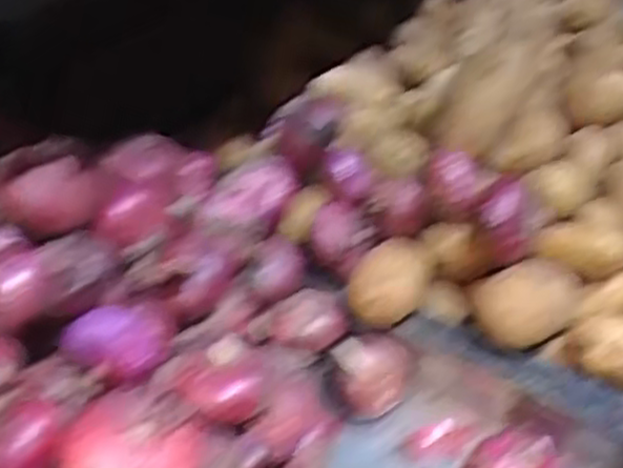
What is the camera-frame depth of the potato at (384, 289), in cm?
79.9
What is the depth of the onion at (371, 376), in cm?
78.8
